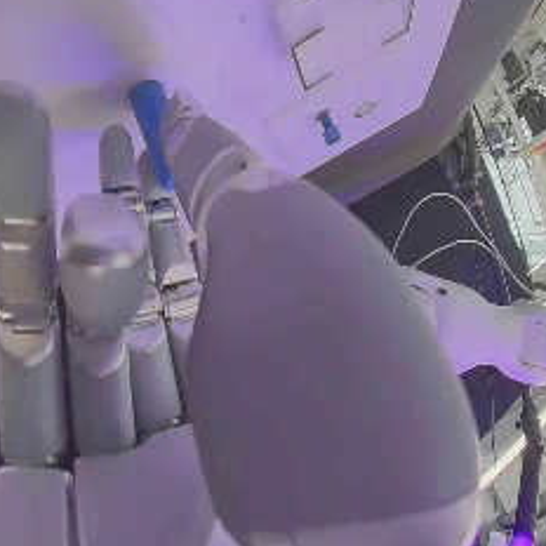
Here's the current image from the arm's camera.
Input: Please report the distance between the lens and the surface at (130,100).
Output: roughly 13 cm
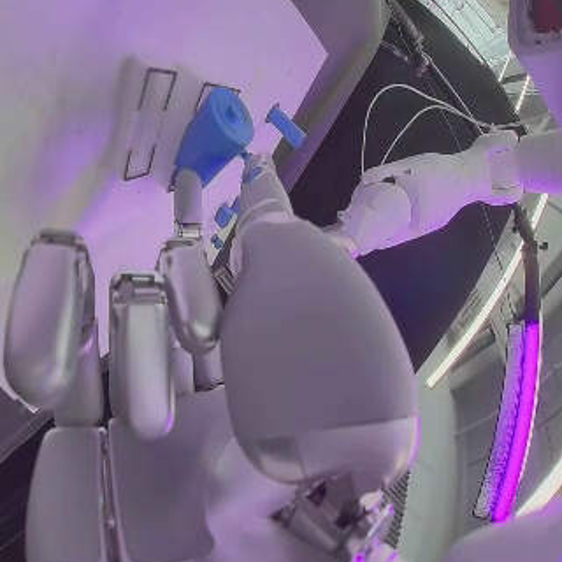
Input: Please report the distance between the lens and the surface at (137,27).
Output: roughly 7 cm
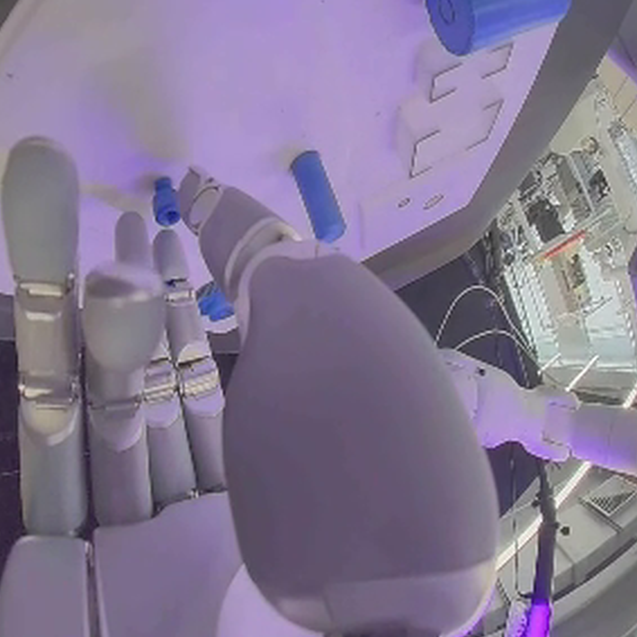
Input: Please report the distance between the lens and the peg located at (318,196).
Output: roughly 15 cm
